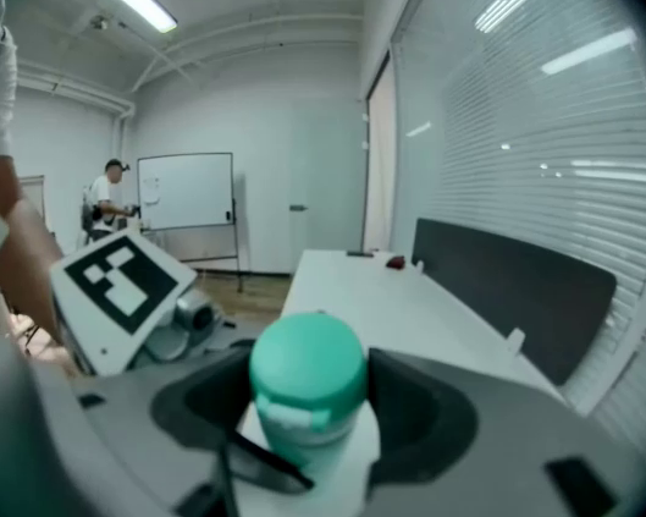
distance camera the surface at column 363, row 117
Options: 0.9m | 1.9m
Answer:
1.9m
I need to know if the surface at column 265, row 166 is closer than 0.97m to the camera.
Options: Yes | No
Answer:
No
In this picture, how far from the camera is the surface at column 228, row 265?
Options: 2.7m | 1.8m
Answer:
2.7m
